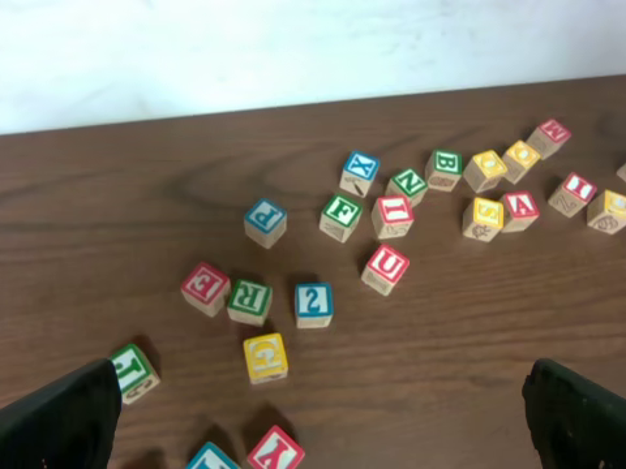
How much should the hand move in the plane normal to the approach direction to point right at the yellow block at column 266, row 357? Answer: The gripper should go 4.0 cm to the left and 15.9 cm down.
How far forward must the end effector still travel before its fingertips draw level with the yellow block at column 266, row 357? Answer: 18.3 cm from the fingertips.
